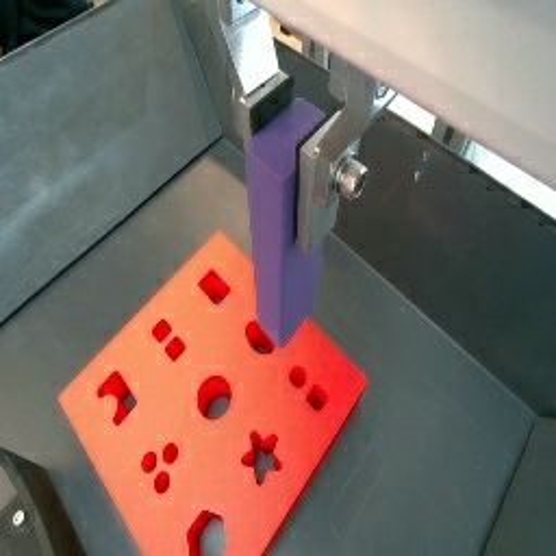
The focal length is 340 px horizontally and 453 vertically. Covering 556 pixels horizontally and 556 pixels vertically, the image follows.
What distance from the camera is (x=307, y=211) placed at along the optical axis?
0.429ft

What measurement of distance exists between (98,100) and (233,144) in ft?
0.678

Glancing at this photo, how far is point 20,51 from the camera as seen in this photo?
0.411m

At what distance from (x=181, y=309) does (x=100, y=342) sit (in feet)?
0.408

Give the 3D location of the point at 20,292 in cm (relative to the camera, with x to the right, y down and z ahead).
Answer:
(-33.5, 1.4, 44.7)

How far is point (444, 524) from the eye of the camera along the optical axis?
333 millimetres

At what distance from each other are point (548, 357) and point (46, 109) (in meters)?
0.623

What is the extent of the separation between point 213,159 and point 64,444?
370 mm

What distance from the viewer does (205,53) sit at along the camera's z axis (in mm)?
522

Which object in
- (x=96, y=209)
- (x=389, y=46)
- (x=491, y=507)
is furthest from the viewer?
(x=96, y=209)

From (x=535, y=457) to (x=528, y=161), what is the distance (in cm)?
38.7

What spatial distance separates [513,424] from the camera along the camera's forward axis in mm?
372

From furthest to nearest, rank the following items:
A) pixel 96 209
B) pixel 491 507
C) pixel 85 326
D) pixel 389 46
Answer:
pixel 96 209 > pixel 85 326 > pixel 491 507 > pixel 389 46

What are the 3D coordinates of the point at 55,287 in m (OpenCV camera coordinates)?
(-0.299, 0.010, 0.464)

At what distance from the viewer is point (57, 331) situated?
43.5 centimetres

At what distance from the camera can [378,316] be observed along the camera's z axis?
0.434 metres

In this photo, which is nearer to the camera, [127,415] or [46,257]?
[127,415]

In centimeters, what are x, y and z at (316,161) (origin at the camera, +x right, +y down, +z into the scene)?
(1.5, -2.9, 11.4)

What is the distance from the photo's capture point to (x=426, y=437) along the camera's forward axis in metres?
0.369

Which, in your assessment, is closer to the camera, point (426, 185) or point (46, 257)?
point (426, 185)

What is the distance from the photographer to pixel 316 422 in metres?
0.330

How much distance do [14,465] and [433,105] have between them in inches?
15.47

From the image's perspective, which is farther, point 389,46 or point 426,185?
point 426,185
